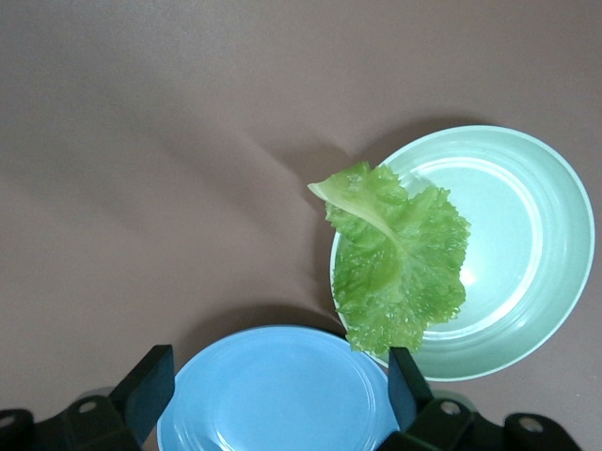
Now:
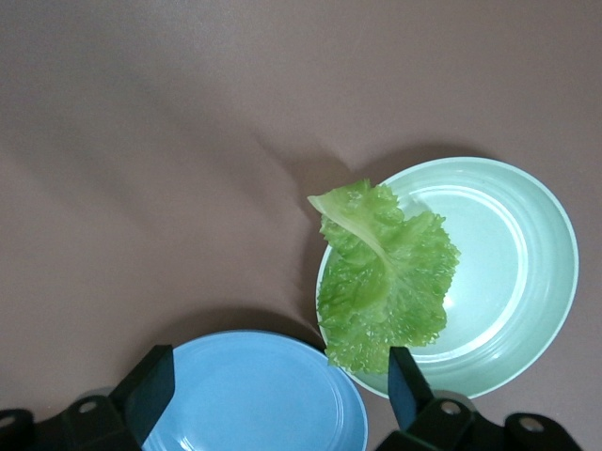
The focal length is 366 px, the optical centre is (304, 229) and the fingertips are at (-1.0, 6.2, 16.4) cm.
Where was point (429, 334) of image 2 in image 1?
[450, 310]
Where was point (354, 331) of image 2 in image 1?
[372, 313]
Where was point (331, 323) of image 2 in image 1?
[349, 308]
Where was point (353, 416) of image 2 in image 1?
[384, 400]
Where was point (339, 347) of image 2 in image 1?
[359, 331]
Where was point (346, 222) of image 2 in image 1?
[349, 205]
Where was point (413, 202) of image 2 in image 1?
[416, 179]
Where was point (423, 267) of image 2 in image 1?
[434, 243]
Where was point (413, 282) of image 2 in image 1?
[426, 259]
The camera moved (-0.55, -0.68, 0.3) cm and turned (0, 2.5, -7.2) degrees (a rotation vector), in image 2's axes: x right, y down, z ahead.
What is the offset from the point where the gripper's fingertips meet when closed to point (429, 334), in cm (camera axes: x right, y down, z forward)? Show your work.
In image 1: (450, 310)
Lens distortion: small
With the camera's turn undone = (450, 310) rotated by (0, -2.5, 7.2) degrees = (421, 325)
Disparity in y = 325 - 334 = -9 px, too small to triangulate
Estimated depth ~ 27.1 cm
Right of the camera ~ 9.4 cm
Down from the camera ~ 7.9 cm
Offset = (right, down, depth) - fingertips = (9.4, 7.9, 27.1) - (-1.0, 6.2, 16.4) = (10.4, 1.7, 10.7) cm
Between the fingers? no
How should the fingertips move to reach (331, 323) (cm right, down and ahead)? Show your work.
In image 1: (349, 308)
Lens distortion: small
With the camera's turn undone = (349, 308) rotated by (0, -2.5, 7.2) degrees = (323, 312)
Disparity in y = 312 - 323 = -11 px
Pixels from centre = 312 - 229 = 83 px
Depth = (focal length * move down - pixels from centre * move ahead) / disparity = (366 * (-0.68) - 83 * 0.3) / (-11) = (-248.88 - 24.9) / (-11) = -273.78 / (-11) = 24.9 cm
Right of the camera = (x - centre x) * depth / focal length = (331 - 304) * 24.9 / 366 = 1.8 cm
Down from the camera = (y - centre y) * depth / focal length = (323 - 229) * 24.9 / 366 = 6.4 cm
Offset = (right, down, depth) - fingertips = (1.8, 6.4, 24.9) - (-1.0, 6.2, 16.4) = (2.8, 0.2, 8.5) cm
Between the fingers? no
